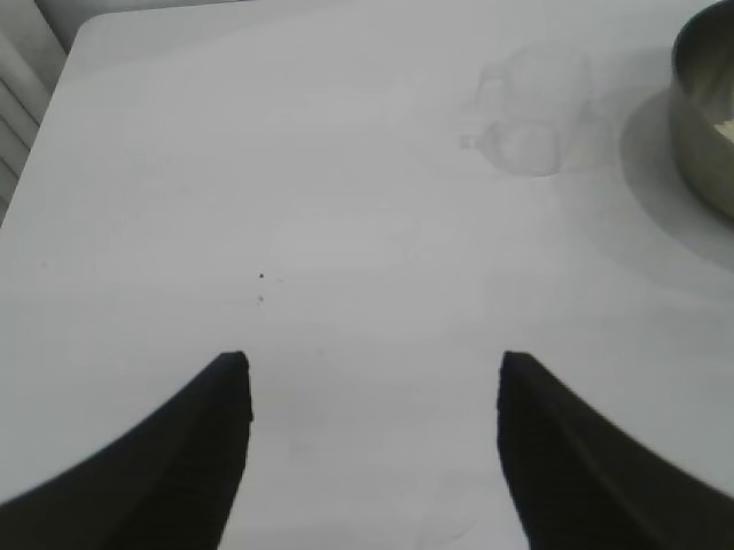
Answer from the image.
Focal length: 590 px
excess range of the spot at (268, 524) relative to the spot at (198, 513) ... 223 mm
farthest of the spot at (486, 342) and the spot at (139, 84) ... the spot at (139, 84)
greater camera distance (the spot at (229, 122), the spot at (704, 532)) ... the spot at (229, 122)
